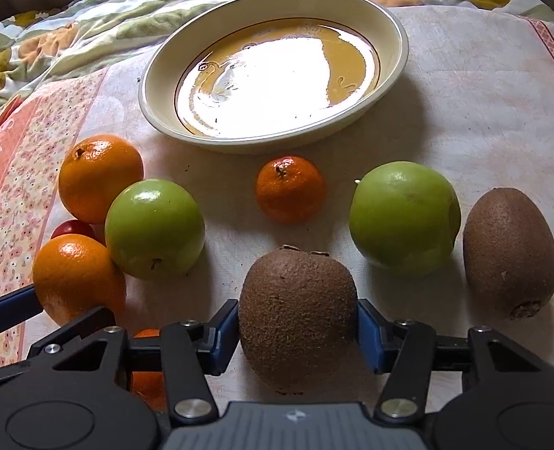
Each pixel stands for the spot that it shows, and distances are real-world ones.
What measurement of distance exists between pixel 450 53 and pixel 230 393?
0.968ft

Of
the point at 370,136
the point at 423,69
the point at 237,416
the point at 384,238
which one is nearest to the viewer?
the point at 237,416

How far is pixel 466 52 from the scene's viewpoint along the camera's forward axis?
0.24 meters

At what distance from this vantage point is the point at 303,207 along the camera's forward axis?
0.18 m

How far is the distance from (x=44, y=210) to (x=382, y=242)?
26.9cm

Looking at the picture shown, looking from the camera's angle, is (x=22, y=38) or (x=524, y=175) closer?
(x=524, y=175)

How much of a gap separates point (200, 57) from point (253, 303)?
248mm

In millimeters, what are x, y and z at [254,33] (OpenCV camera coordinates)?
(-22, -176, 289)

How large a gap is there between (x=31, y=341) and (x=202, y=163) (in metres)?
0.18

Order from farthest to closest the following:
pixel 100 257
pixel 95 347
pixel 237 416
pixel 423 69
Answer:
pixel 423 69
pixel 100 257
pixel 95 347
pixel 237 416

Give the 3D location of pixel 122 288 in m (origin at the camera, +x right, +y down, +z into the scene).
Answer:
(-0.086, 0.035, 0.178)

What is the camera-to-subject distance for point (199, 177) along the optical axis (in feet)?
0.75

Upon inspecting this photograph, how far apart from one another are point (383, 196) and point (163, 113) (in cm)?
17.0

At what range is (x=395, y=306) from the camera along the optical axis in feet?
0.54

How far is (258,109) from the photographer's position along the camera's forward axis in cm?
23.9

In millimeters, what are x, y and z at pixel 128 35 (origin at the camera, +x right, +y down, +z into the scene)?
(-367, -458, 708)

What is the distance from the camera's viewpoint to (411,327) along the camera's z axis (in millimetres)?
94

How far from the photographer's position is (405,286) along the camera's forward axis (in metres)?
0.17

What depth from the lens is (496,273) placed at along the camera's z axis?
0.13 meters

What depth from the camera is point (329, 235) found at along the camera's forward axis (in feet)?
0.62

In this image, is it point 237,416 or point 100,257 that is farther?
point 100,257

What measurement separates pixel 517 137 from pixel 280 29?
22.0 centimetres

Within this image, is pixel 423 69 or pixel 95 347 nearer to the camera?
pixel 95 347
